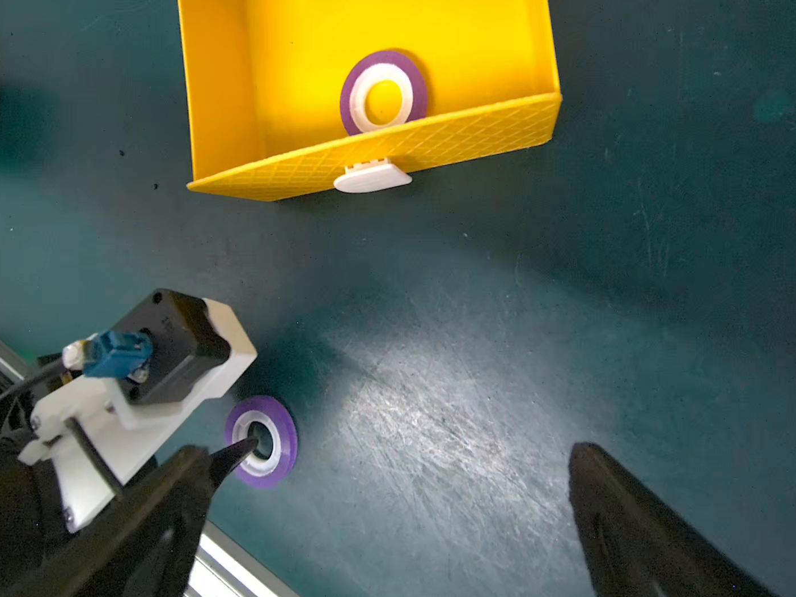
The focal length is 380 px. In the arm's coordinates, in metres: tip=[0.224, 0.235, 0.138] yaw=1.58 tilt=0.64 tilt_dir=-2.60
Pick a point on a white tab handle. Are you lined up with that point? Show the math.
White tab handle: pixel (372, 180)
Spot straight below the gripper: (465, 373)
Error right in the picture ≈ -0.042 m
Error up in the picture ≈ 0.097 m
Picture right, in the arm's axes = (cos(yaw), sin(yaw)) = (cos(1.58), sin(1.58)) = (-0.009, 1.000)
Picture up, in the arm's axes = (-sin(yaw), cos(yaw)) = (-1.000, -0.009)
Move = error right × picture right + error up × picture up = -0.042 × (-0.009, 1.000) + 0.097 × (-1.000, -0.009) = (-0.097, -0.043) m
Goal = tip + move = (0.224, 0.235) + (-0.097, -0.043) = (0.127, 0.192) m
Length of the move = √((-0.097)² + (-0.043)²) = 0.106 m
Lined up (within 0.02 m)? 0.106 ≥ 0.02, so no
